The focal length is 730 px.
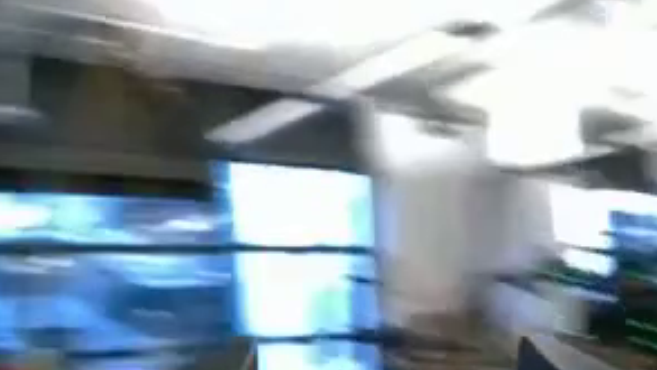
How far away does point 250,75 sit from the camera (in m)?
4.386

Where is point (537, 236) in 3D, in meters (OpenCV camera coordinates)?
(1.282, 0.319, 4.466)

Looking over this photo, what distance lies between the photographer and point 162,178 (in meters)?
4.601

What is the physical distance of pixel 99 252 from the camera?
439.1 cm

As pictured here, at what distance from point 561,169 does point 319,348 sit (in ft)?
6.462

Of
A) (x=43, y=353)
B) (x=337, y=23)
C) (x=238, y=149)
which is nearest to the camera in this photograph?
(x=337, y=23)

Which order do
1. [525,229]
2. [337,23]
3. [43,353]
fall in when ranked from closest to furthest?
[337,23] → [43,353] → [525,229]

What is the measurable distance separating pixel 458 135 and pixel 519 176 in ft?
1.500

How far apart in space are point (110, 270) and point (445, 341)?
2038 millimetres

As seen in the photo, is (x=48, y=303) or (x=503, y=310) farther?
(x=48, y=303)

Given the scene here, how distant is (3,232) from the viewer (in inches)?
165.58

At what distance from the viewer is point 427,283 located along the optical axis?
4.445 metres

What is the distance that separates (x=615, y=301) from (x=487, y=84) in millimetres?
1492

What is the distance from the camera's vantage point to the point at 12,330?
4107mm

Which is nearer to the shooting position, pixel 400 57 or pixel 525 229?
pixel 400 57

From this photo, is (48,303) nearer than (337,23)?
No

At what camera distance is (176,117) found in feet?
15.201

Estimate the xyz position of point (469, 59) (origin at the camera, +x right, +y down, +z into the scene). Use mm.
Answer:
(786, -692, 4128)

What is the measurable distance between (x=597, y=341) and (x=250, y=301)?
6.981 ft

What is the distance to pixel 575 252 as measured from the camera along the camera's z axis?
432.6 centimetres

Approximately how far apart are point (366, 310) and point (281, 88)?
1.499 metres

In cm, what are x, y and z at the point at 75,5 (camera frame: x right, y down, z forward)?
(-125.4, -88.2, 370.5)

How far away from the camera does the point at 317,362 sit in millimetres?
4701
